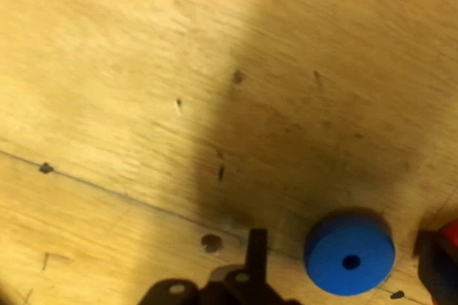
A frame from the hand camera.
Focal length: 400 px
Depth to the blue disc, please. 152mm
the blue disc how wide 34mm
